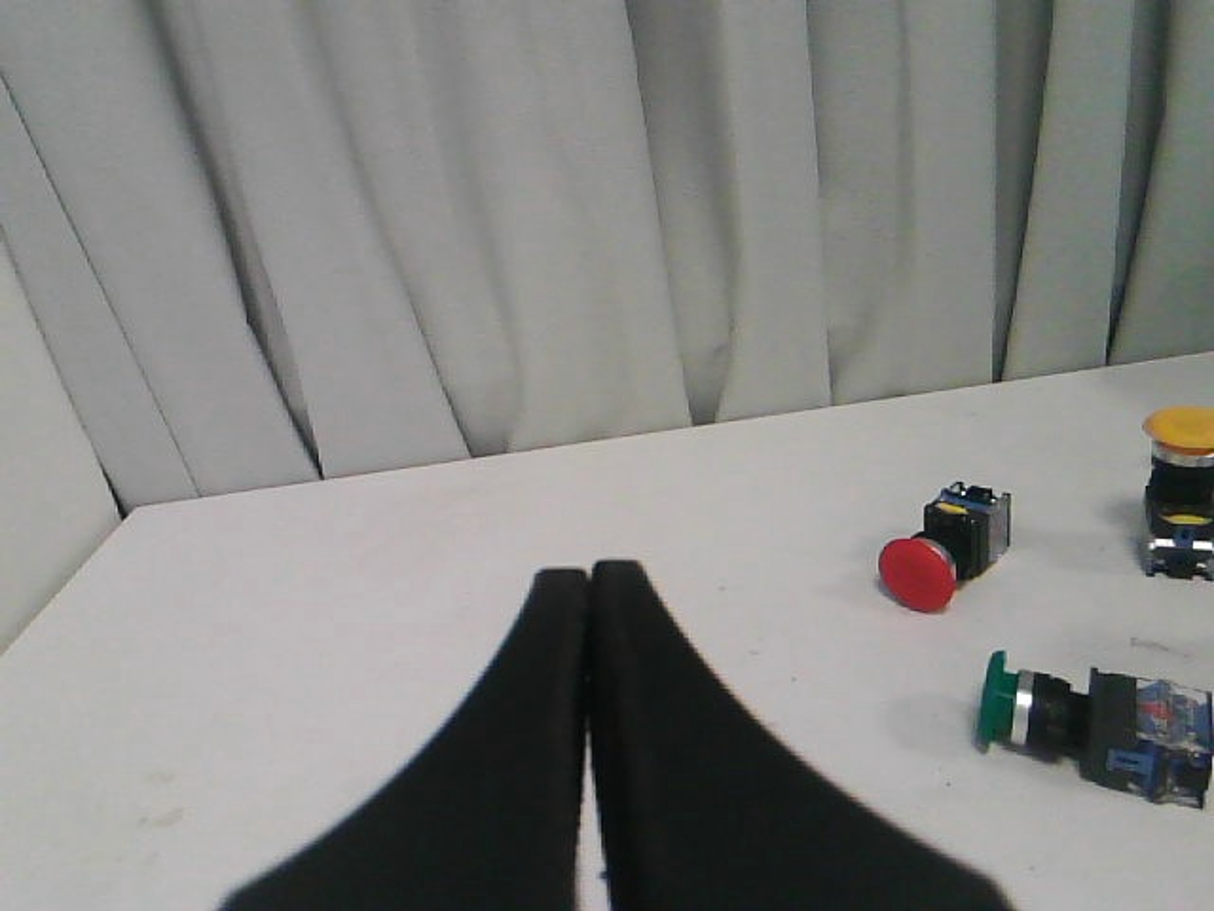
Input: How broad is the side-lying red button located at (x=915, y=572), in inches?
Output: 1.4
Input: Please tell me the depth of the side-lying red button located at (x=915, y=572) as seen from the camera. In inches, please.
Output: 17.8
